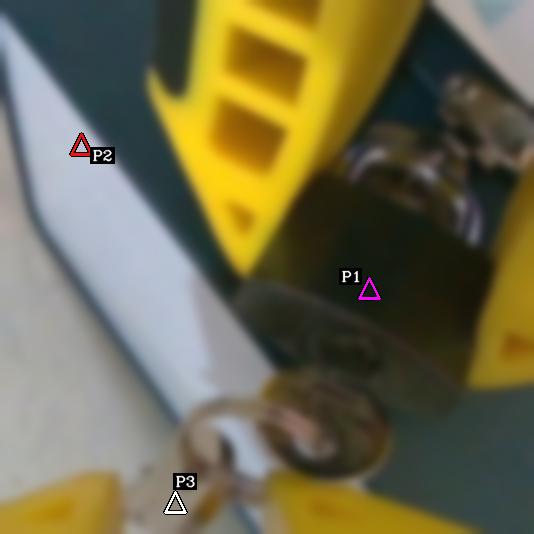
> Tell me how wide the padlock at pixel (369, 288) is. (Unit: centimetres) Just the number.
3.0
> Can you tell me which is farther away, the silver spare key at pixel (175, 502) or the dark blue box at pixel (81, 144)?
dark blue box
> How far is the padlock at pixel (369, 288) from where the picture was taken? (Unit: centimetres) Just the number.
9.3
